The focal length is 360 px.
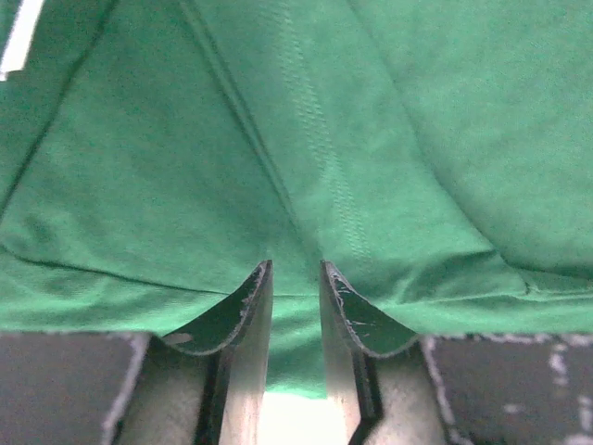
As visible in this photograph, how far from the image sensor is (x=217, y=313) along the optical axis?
0.299ft

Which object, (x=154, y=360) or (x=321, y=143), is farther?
(x=321, y=143)

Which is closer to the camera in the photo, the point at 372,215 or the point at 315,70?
the point at 315,70

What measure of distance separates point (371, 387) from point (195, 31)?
11.9 centimetres

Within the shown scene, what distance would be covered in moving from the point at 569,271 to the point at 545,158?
0.07 metres

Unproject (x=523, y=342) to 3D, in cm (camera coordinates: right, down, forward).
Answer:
(2.2, 1.1, 3.4)

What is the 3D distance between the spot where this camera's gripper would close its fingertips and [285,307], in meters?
0.03

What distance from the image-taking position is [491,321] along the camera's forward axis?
19.3cm

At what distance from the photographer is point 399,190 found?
0.15 m

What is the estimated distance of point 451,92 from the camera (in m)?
0.14

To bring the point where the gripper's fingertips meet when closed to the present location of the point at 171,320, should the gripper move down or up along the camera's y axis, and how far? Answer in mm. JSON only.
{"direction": "down", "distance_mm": 25}

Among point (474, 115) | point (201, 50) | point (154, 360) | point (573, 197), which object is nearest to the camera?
point (154, 360)

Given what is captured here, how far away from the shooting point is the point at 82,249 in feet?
0.47

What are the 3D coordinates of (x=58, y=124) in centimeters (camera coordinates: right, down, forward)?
(-8.4, -3.5, 12.5)

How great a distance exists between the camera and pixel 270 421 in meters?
0.21

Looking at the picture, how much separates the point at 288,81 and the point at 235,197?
4.9cm

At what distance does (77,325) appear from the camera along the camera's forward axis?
0.15 m

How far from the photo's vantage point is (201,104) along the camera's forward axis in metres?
0.13

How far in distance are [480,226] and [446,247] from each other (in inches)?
0.78

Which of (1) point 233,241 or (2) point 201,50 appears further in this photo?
(1) point 233,241

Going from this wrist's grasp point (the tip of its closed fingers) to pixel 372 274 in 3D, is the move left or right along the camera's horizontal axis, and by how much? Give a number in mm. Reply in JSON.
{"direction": "right", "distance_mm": 36}

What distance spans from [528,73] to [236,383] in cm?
15.5

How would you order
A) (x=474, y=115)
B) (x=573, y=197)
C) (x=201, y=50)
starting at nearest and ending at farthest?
(x=201, y=50) < (x=474, y=115) < (x=573, y=197)

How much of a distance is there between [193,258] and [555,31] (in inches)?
6.60

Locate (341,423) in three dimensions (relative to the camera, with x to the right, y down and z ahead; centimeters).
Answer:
(0.9, 4.4, 8.1)

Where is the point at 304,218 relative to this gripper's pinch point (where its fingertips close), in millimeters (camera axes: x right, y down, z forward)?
(4, -21, 4)

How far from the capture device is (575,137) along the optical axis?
157mm
